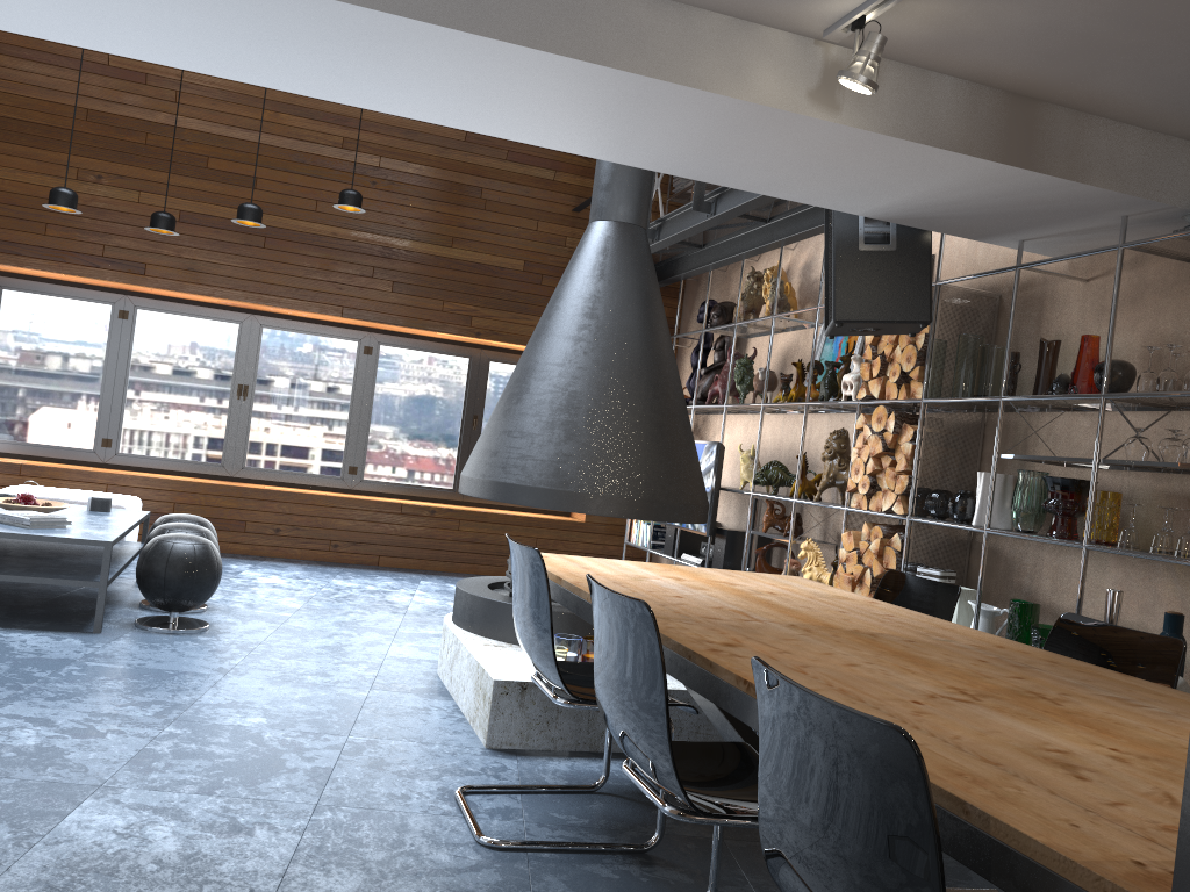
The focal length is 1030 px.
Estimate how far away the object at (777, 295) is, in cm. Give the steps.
Edge pixels: (776, 269), (776, 315)
Real size ≈ 29.7 cm
Size in pixels = 315 - 269 = 46 px
Distance = focal length · real size / size in pixels = 1030 · 29.7 / 46 = 665.0 cm
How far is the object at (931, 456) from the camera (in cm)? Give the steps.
Edge pixels: (901, 449), (969, 451)
Real size ≈ 33.5 cm
Size in pixels = √((969 - 901)² + (451 - 449)²) = 68 px
Distance = focal length · real size / size in pixels = 1030 · 33.5 / 68 = 507.4 cm
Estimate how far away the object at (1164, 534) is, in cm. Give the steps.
Edge pixels: (1166, 508), (1161, 554)
Real size ≈ 16.7 cm
Size in pixels = √((1166 - 1161)² + (554 - 508)²) = 46 px
Distance = focal length · real size / size in pixels = 1030 · 16.7 / 46 = 373.9 cm
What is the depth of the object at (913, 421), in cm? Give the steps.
Edge pixels: (887, 420), (945, 421)
Real size ≈ 29.5 cm
Size in pixels = √((945 - 887)² + (421 - 420)²) = 58 px
Distance = focal length · real size / size in pixels = 1030 · 29.5 / 58 = 523.9 cm
